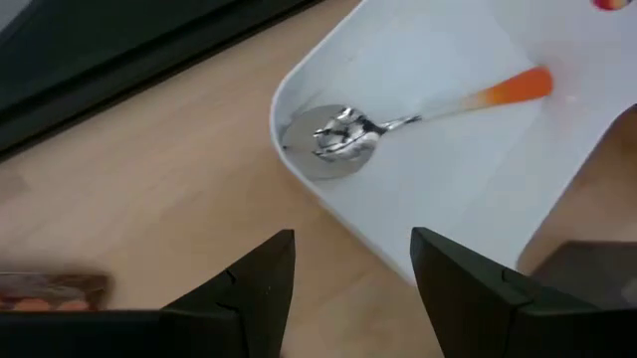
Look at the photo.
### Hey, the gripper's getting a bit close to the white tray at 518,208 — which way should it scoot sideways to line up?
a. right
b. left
a

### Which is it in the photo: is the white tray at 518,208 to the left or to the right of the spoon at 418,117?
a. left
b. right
b

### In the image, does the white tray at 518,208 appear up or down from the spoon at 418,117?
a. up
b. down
b

